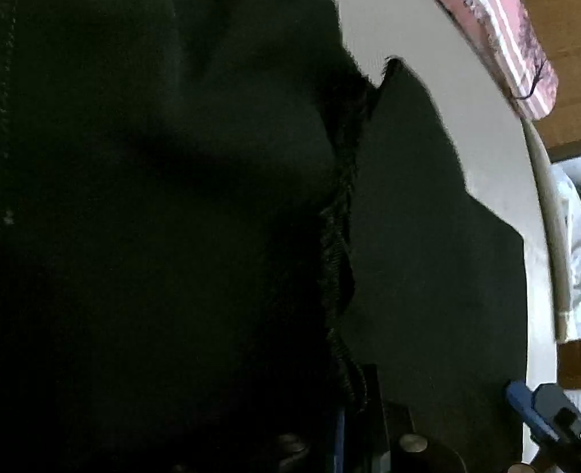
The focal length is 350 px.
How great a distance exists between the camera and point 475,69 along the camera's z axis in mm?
383

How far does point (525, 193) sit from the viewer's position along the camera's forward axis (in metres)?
0.450

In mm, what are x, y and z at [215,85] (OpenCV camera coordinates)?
(-25, -48, 103)

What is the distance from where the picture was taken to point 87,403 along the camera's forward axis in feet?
0.235

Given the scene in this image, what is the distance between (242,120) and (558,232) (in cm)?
61.8

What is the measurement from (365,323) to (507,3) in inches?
18.62

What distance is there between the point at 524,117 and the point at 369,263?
23.50 inches

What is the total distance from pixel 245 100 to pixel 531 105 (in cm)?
58.3

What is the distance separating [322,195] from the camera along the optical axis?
5.13 inches

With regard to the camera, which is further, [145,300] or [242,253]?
[242,253]

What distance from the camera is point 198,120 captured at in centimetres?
10.0

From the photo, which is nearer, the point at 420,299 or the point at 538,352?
the point at 420,299

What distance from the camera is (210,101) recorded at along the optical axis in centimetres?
10.2

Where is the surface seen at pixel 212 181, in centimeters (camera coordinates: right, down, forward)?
(-2.4, -1.7, 10.3)

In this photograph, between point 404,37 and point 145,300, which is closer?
point 145,300

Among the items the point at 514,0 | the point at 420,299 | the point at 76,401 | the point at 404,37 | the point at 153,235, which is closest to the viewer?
the point at 76,401

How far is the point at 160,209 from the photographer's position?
9.4 cm

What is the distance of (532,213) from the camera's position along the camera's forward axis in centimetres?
46.3

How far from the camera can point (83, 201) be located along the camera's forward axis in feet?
0.266

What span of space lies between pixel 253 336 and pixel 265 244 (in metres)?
0.030

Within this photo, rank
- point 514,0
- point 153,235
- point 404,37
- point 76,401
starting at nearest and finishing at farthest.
point 76,401
point 153,235
point 404,37
point 514,0

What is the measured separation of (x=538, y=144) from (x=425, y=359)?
1.960 feet

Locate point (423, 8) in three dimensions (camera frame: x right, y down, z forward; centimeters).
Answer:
(12.7, -25.1, 30.0)
